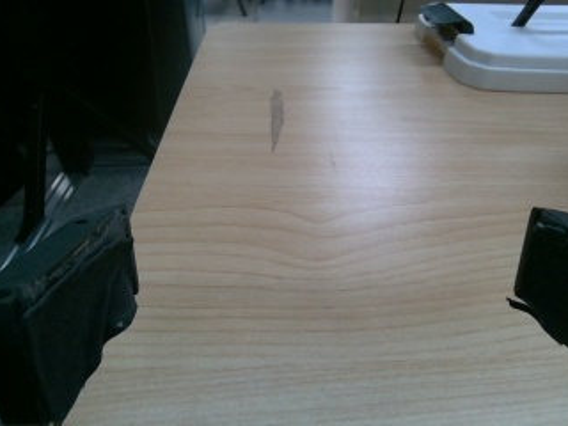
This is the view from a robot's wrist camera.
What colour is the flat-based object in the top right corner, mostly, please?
Mostly white
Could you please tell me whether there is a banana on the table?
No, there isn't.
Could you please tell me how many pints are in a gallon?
Eight pints
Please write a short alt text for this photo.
Wooden tabletop seen between dark gripper fingers
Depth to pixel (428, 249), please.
Around 17.1 cm.
